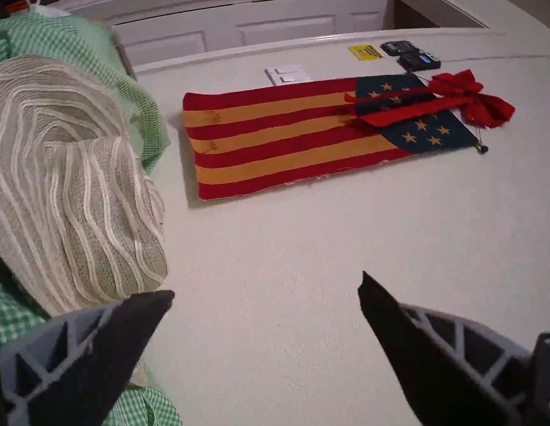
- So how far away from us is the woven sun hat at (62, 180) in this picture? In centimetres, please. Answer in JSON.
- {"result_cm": 27.9}
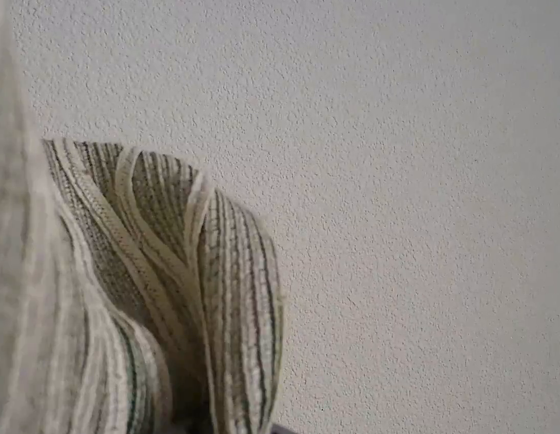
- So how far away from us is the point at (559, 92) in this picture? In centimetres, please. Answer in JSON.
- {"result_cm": 57.6}
